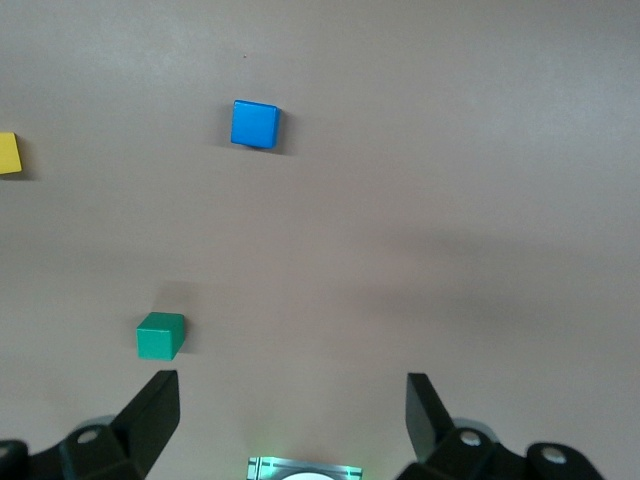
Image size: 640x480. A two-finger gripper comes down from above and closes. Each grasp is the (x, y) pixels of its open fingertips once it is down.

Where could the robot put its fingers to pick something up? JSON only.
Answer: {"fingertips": [[228, 120], [287, 129]]}

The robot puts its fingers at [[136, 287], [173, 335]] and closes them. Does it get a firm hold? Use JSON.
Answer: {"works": false, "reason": "finger_hits_object"}

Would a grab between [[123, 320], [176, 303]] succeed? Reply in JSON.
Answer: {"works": false, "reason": "slips"}

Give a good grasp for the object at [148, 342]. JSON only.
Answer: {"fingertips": [[140, 317], [184, 348]]}

